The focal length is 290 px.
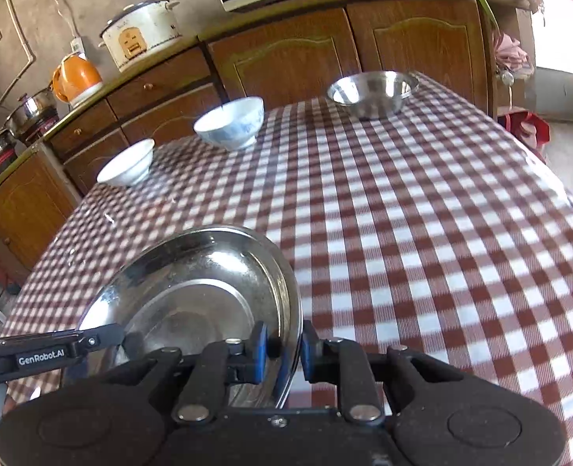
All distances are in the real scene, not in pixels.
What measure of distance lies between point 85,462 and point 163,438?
1.7cm

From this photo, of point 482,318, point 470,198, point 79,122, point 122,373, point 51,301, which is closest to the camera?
point 122,373

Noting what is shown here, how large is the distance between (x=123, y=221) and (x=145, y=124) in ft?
1.737

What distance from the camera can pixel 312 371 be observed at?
9.2 cm

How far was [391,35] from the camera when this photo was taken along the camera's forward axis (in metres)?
0.581

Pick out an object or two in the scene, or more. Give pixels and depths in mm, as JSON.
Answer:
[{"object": "orange kettle", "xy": [77, 77], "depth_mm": 793}, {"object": "white rice cooker", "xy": [140, 34], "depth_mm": 706}]

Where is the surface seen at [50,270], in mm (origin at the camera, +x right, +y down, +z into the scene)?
(-446, 60, 420)

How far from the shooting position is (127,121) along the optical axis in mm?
812

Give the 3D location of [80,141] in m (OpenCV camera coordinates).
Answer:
(-0.759, -0.360, 0.854)

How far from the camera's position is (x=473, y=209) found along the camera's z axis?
240 millimetres

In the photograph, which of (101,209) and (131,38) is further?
(131,38)

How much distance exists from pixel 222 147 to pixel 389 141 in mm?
274

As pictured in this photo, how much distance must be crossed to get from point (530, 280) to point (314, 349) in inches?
7.70

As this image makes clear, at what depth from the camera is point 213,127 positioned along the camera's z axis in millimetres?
511

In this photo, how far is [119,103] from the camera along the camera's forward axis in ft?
2.519

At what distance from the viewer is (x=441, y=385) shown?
58mm

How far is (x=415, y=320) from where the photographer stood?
18.5 cm

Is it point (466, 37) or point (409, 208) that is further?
point (466, 37)
